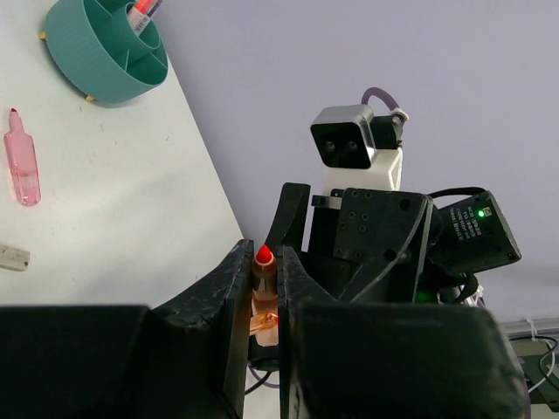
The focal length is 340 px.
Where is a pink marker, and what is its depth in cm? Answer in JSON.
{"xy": [20, 147], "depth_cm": 37.9}
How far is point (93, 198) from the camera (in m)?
0.462
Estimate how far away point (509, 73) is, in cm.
60.7
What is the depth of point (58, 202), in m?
0.415
